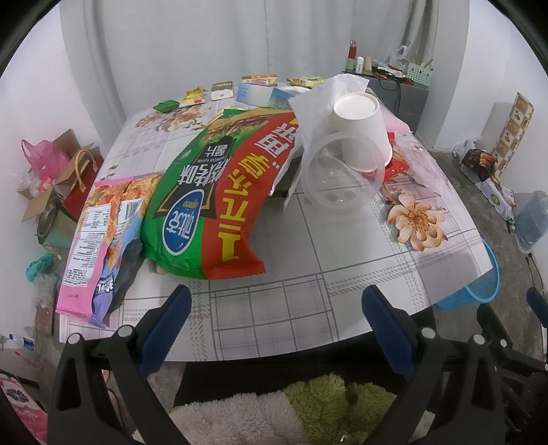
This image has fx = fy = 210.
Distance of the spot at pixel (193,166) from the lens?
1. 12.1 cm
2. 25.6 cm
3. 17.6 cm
3
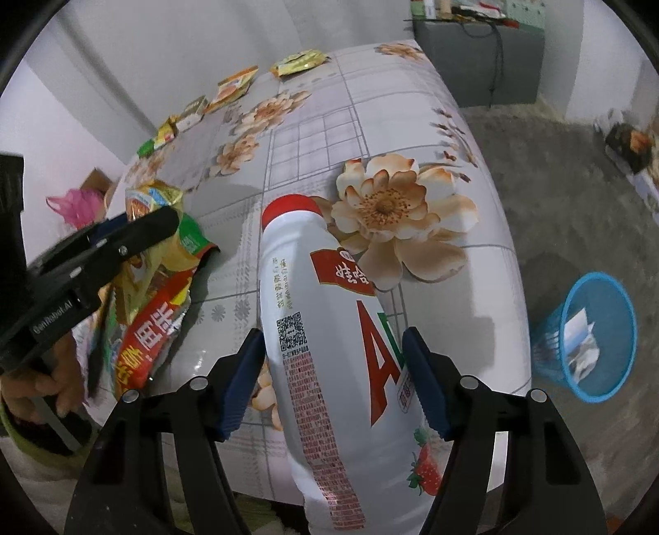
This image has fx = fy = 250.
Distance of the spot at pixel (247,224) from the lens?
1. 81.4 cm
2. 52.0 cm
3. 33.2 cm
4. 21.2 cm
4
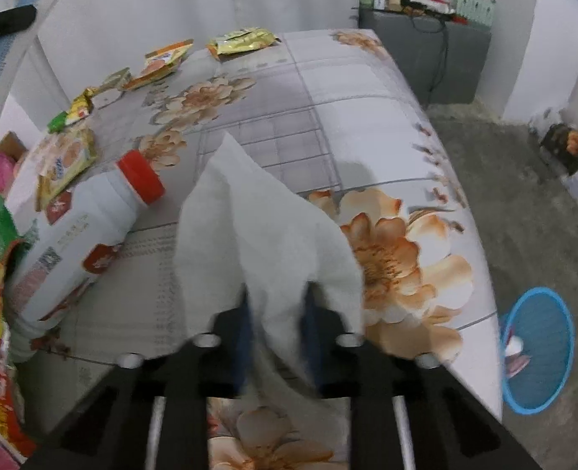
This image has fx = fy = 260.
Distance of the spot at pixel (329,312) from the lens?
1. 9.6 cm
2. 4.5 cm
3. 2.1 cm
1
